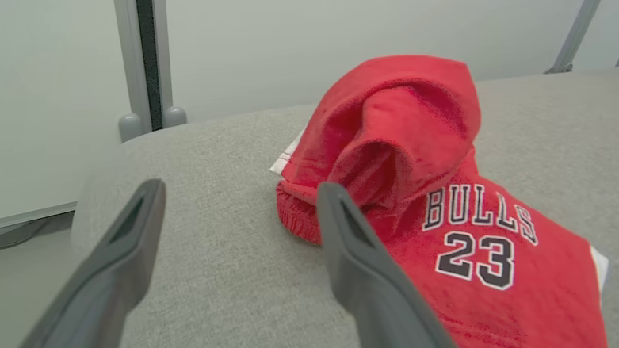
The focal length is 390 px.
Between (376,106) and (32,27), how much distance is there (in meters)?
0.537

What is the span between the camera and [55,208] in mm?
652

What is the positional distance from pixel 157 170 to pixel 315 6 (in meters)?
0.490

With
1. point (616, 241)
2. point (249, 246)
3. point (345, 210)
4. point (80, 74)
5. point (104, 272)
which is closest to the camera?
point (104, 272)

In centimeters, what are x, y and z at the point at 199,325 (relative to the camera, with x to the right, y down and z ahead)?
(-6.3, 8.6, 21.4)

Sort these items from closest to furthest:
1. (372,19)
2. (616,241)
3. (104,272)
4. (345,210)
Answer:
(104,272) → (345,210) → (616,241) → (372,19)

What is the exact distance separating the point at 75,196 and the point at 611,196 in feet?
2.443

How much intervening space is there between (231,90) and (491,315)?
1.973ft

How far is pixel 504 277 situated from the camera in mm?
211

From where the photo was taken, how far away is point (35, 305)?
1.866 feet

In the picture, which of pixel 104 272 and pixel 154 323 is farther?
pixel 154 323

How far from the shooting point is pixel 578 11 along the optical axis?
1.093 metres

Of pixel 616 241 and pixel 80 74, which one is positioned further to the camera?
pixel 80 74

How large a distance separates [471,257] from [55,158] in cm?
64.6

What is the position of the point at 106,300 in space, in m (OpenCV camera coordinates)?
(-0.037, 0.023, 0.066)

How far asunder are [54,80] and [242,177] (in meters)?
0.420

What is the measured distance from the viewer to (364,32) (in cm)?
78.5

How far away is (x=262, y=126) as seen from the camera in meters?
0.409

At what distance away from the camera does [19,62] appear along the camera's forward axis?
49.7 centimetres

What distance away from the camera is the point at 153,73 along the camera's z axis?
62.2 cm

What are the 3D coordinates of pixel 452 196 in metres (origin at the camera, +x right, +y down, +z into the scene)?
(0.083, 0.013, 0.244)

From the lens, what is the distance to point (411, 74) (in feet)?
0.663
